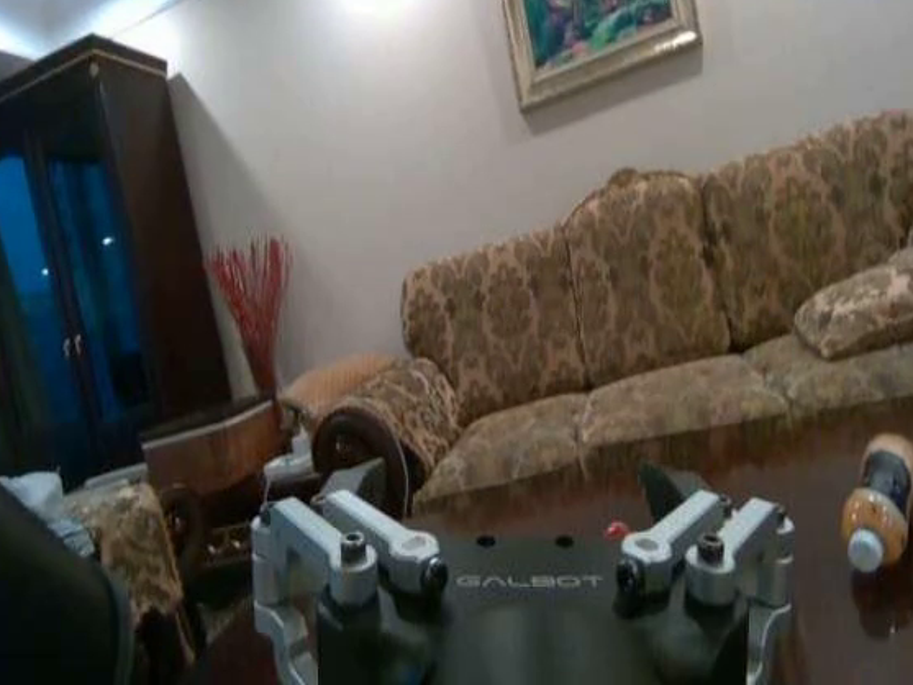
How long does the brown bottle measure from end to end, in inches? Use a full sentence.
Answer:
The estimated length of the brown bottle is 7 in.
